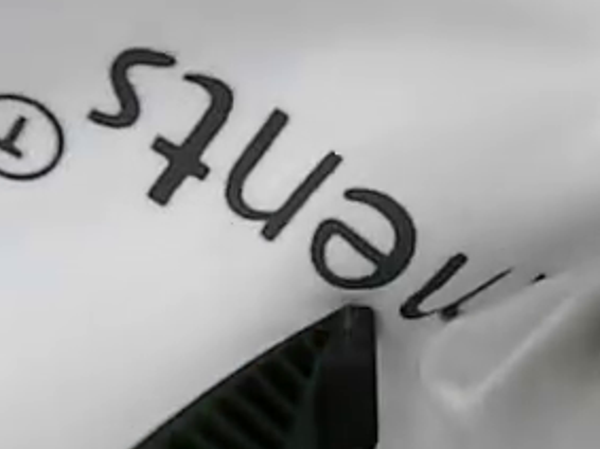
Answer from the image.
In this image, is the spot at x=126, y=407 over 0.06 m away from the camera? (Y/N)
Y.
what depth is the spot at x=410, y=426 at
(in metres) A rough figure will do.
0.14 m.
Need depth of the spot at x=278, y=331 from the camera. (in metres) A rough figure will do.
0.13 m.
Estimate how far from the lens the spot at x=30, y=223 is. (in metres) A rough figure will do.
0.13 m.
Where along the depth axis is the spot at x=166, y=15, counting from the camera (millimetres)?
120 mm.
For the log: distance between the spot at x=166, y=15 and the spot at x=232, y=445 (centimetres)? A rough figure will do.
5 cm.
